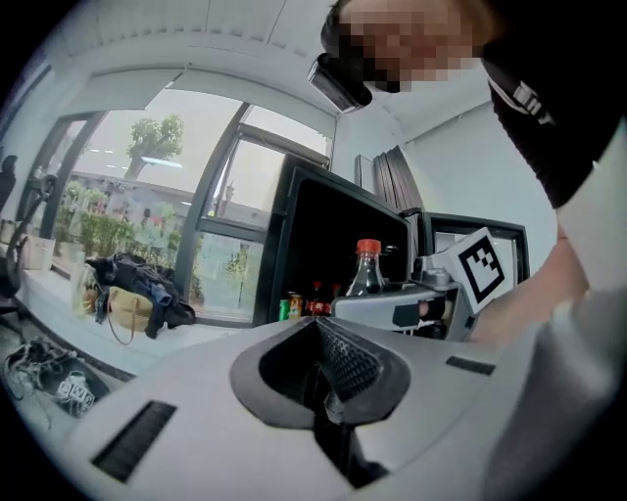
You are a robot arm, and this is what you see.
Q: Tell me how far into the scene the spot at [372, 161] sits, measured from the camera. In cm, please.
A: 104.7 cm
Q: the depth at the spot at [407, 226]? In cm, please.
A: 35.7 cm
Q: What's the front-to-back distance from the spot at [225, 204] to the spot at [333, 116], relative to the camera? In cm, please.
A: 37.0 cm
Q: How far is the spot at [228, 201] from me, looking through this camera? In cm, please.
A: 93.8 cm
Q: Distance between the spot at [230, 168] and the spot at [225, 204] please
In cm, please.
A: 29.5 cm
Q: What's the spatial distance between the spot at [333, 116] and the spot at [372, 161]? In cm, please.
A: 82.8 cm
